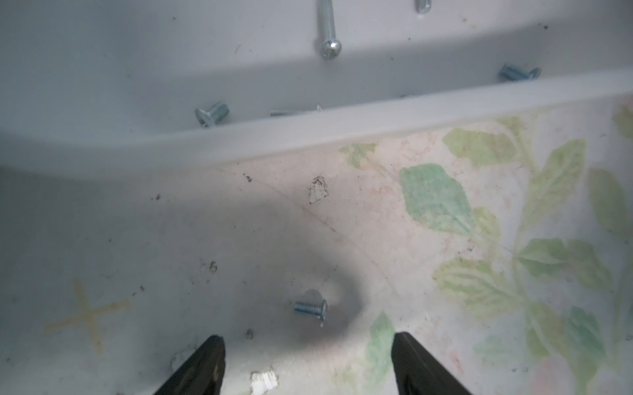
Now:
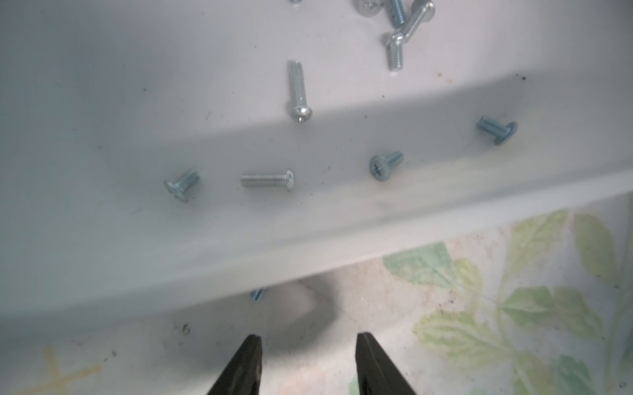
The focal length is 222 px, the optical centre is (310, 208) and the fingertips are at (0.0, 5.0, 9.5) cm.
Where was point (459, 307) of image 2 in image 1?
[477, 256]
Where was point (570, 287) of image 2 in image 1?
[582, 240]
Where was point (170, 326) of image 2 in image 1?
[198, 263]
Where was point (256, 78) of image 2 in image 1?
[285, 12]
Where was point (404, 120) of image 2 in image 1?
[428, 64]
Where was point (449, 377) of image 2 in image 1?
[466, 323]
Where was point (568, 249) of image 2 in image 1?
[582, 202]
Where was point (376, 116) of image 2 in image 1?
[402, 57]
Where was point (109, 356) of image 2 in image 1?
[137, 291]
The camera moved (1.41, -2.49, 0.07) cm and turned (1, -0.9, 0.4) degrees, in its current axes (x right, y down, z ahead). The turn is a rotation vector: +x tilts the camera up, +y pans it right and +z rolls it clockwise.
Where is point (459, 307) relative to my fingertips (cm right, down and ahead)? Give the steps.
In image 1: (477, 256)
Lens distortion: small
Corrected for the turn = (477, 256) rotated by (-1, 0.9, -0.4) degrees = (484, 259)
Parallax in y = 259 - 307 = -48 px
Pixels from centre = 259 - 208 = 51 px
Depth = (focal length * move down - pixels from centre * move ahead) / parallax = (222 * (-2.49) - 51 * 0.07) / (-48) = (-552.78 - 3.57) / (-48) = -556.35 / (-48) = 11.6 cm
Right of the camera ≈ 7.8 cm
Down from the camera ≈ 4.8 cm
From the fingertips = (right, down, depth) - fingertips = (7.8, 4.8, 11.6) - (0.0, 5.0, 9.5) = (7.8, -0.2, 2.1) cm
Is that point where the fingertips would close? no
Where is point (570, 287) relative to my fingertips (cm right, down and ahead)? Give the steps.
In image 1: (582, 240)
Lens distortion: small
Corrected for the turn = (582, 240) rotated by (-1, 0.9, -0.4) degrees = (592, 243)
Parallax in y = 243 - 287 = -44 px
Pixels from centre = 243 - 208 = 35 px
Depth = (focal length * move down - pixels from centre * move ahead) / parallax = (222 * (-2.49) - 35 * 0.07) / (-44) = (-552.78 - 2.45) / (-44) = -555.23 / (-44) = 12.6 cm
Right of the camera ≈ 14.8 cm
Down from the camera ≈ 4.1 cm
From the fingertips = (right, down, depth) - fingertips = (14.8, 4.1, 12.6) - (0.0, 5.0, 9.5) = (14.8, -0.9, 3.1) cm
Is that point where the fingertips would close? no
